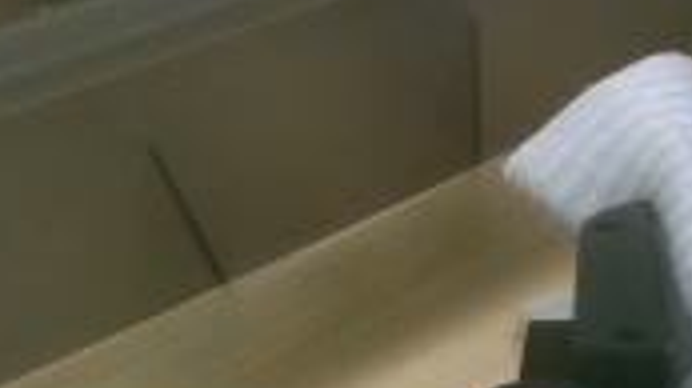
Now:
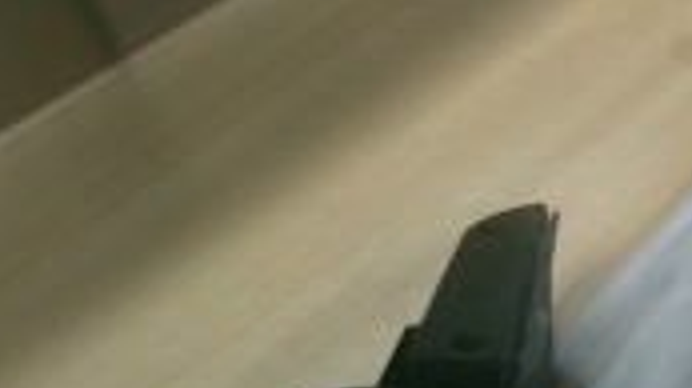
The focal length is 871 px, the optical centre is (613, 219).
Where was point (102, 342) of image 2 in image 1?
[450, 338]
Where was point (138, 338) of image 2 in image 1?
[471, 340]
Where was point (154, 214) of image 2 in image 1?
[486, 266]
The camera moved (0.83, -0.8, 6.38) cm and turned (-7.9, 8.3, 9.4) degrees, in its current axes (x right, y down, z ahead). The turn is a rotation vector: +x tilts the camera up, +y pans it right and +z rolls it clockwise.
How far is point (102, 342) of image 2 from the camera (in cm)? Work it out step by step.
In image 1: (450, 338)
Lens distortion: small
Without the rotation = (450, 338) rotated by (7.9, -8.3, -9.4) degrees = (331, 256)
Parallax in x = 331 - 102 = 229 px
Pixels from centre = 331 - 613 = -282 px
Depth = (focal length · move right - pixels from centre · move ahead) / parallax = (871 · 0.83 - (-282) · 6.38) / 229 = (722.93 - (-1799.16)) / 229 = 2522.09 / 229 = 11.0 cm
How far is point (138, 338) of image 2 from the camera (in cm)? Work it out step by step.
In image 1: (471, 340)
Lens distortion: small
Without the rotation = (471, 340) rotated by (7.9, -8.3, -9.4) degrees = (353, 254)
Parallax in x = 353 - 138 = 215 px
Pixels from centre = 353 - 613 = -260 px
Depth = (focal length · move right - pixels from centre · move ahead) / parallax = (871 · 0.83 - (-260) · 6.38) / 215 = (722.93 - (-1658.8)) / 215 = 2381.73 / 215 = 11.1 cm
